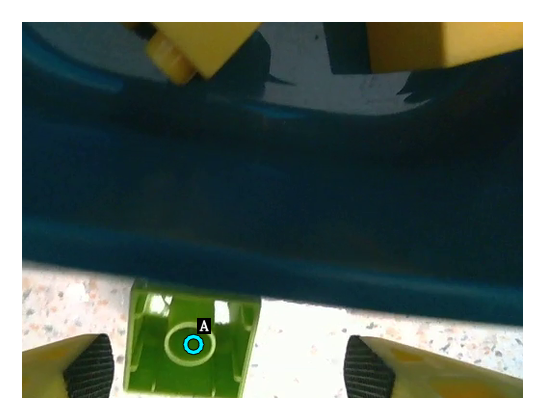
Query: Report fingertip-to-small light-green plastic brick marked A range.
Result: about 1.1 centimetres
